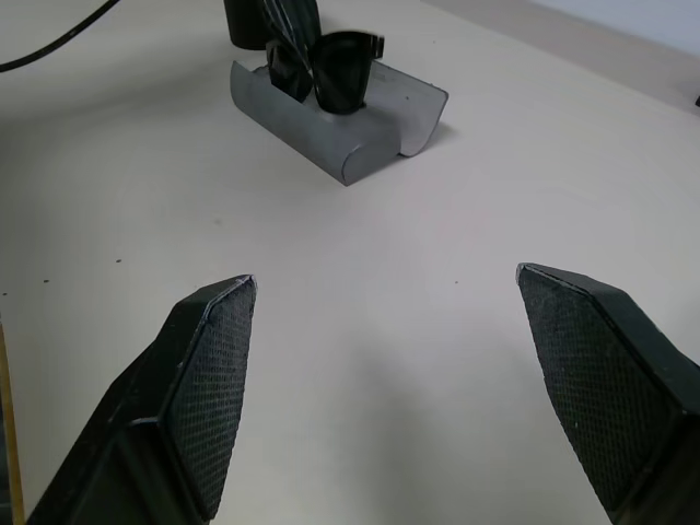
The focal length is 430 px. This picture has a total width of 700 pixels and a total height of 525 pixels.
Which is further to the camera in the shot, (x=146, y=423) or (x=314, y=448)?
(x=314, y=448)

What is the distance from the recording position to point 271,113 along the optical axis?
33.5cm

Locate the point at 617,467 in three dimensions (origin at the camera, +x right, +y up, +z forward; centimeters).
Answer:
(4.2, -3.2, 6.6)

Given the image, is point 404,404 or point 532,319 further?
point 404,404

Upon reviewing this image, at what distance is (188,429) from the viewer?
0.063 m

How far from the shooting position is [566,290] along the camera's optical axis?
0.081m

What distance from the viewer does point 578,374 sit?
0.077 meters

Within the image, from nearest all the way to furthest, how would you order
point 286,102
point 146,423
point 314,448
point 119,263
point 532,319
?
point 146,423, point 532,319, point 314,448, point 119,263, point 286,102

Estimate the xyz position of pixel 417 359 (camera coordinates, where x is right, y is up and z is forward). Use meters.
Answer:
(0.032, -0.044, 0.195)

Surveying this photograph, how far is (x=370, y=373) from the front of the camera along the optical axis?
192 millimetres

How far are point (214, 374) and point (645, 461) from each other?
2.60 inches

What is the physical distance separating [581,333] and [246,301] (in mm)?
66

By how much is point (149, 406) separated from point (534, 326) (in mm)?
78

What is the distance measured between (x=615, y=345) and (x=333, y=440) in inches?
5.03

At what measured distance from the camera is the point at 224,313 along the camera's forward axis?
3.15 inches

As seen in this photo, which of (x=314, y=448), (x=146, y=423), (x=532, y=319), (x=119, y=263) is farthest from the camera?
(x=119, y=263)

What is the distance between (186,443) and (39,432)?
16.0 centimetres

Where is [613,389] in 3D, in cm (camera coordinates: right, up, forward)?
(4.2, -2.0, 6.7)

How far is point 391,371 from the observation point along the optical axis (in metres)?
0.193

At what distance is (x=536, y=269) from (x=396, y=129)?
0.796 feet

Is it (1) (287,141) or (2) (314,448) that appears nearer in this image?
(2) (314,448)

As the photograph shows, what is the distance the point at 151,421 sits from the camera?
56 millimetres

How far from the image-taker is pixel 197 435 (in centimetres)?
6.5
